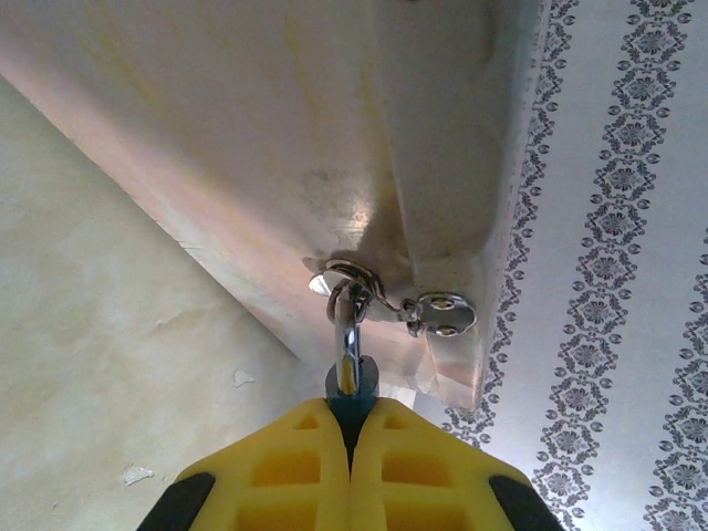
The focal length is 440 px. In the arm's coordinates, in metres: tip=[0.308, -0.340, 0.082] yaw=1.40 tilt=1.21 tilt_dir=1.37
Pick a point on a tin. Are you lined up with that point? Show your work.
Tin: pixel (277, 110)
Spot straight below the gripper: (118, 356)
Error right in the picture: about -0.003 m
Error up in the picture: about 0.064 m
Picture right, in the arm's axes = (cos(yaw), sin(yaw)) = (cos(1.40), sin(1.40)) = (0.170, 0.985)
Picture up, in the arm's axes = (-sin(yaw), cos(yaw)) = (-0.985, 0.170)
Move = error right * picture right + error up * picture up = -0.003 * (0.170, 0.985) + 0.064 * (-0.985, 0.170) = (-0.064, 0.008) m
Goal = tip + move = (0.308, -0.340) + (-0.064, 0.008) = (0.244, -0.332) m
Distance to move = sqrt((-0.064)^2 + 0.008^2) = 0.064 m
Lined up (within 0.02 m)? 0.064 >= 0.02, so no
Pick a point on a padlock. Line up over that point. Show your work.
Padlock: pixel (350, 356)
Spot straight below the gripper: (118, 356)
Error right in the picture: about 0.007 m
Error up in the picture: about 0.013 m
Picture right, in the arm's axes = (cos(yaw), sin(yaw)) = (cos(1.40), sin(1.40)) = (0.170, 0.985)
Picture up, in the arm's axes = (-sin(yaw), cos(yaw)) = (-0.985, 0.170)
Move = error right * picture right + error up * picture up = 0.007 * (0.170, 0.985) + 0.013 * (-0.985, 0.170) = (-0.012, 0.009) m
Goal = tip + move = (0.308, -0.340) + (-0.012, 0.009) = (0.296, -0.331) m
Distance to move = sqrt((-0.012)^2 + 0.009^2) = 0.015 m
Lined up before moving (within 0.02 m)? 0.015 < 0.02, so yes
